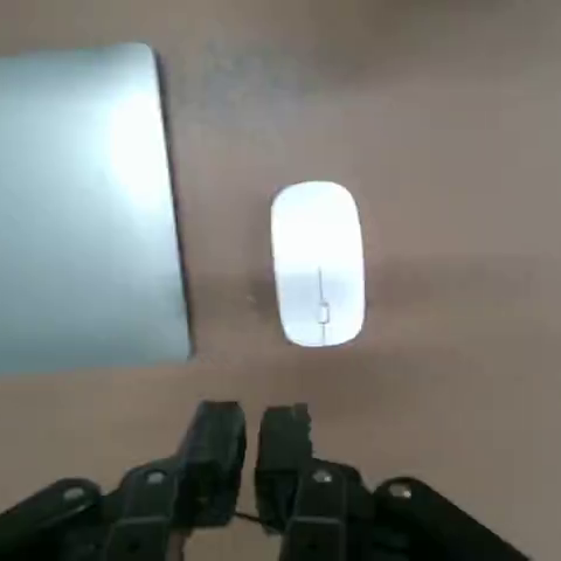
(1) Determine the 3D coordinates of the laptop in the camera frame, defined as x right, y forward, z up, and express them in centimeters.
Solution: [-16.4, 30.6, 2.4]
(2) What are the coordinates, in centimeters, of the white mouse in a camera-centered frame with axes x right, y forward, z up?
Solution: [2.3, 29.9, 2.6]
